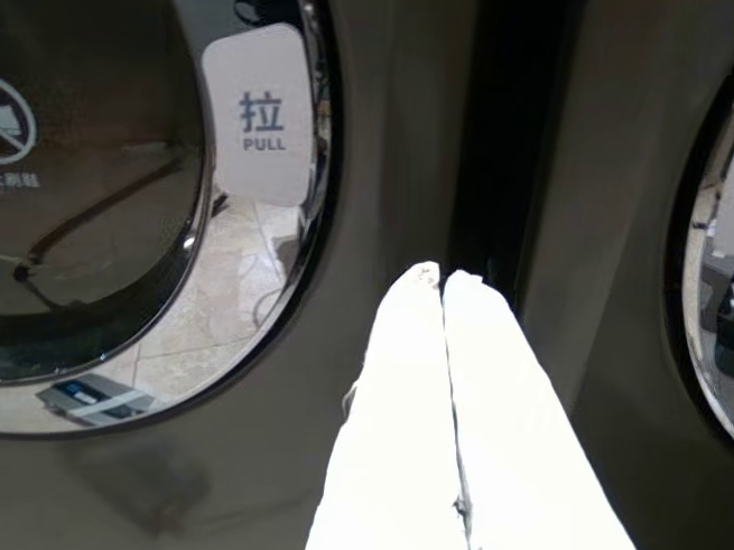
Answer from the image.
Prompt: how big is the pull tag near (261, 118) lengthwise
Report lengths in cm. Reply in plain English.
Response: Approximately 9.4 cm.

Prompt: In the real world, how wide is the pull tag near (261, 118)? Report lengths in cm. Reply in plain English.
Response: 5.3 cm

